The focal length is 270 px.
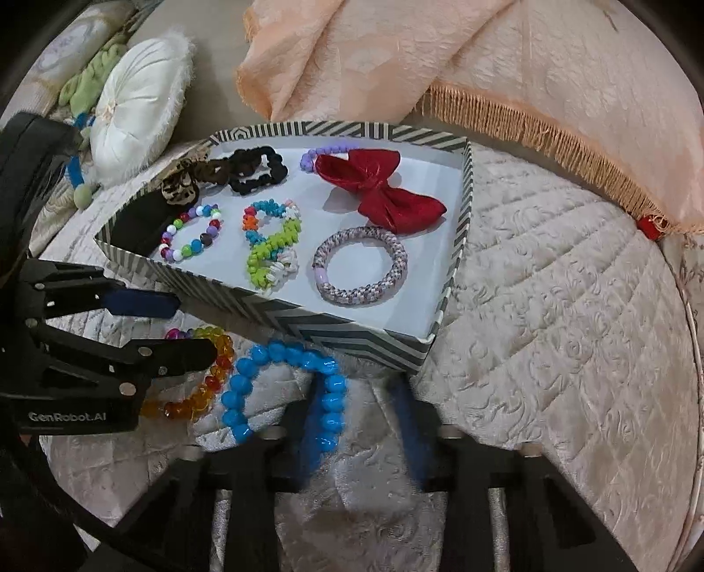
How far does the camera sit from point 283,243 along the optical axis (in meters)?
0.166

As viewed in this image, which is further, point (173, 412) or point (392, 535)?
point (173, 412)

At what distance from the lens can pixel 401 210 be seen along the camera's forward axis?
16.9 centimetres

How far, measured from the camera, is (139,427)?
0.354 ft

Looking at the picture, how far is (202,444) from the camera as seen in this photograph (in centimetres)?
10.6

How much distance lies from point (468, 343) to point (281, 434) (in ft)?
0.328

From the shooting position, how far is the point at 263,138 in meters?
0.276

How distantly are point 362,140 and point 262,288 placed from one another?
0.197 m

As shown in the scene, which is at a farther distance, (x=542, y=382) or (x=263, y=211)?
(x=263, y=211)

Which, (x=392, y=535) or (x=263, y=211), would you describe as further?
(x=263, y=211)

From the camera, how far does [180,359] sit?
0.364 ft

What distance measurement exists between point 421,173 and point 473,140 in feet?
0.471

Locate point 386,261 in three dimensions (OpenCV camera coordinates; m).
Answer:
(0.020, -0.031, 0.161)

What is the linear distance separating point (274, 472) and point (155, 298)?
139 mm

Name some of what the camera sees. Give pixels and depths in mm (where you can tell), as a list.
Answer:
- cream quilted cover [550, 352]: 122 mm
- blue bead bracelet [282, 387]
- fringe [506, 123]: 229 mm

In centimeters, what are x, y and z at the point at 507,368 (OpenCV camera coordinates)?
(7.8, 2.8, 12.1)

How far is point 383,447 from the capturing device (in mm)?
106

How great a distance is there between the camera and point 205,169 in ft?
0.720
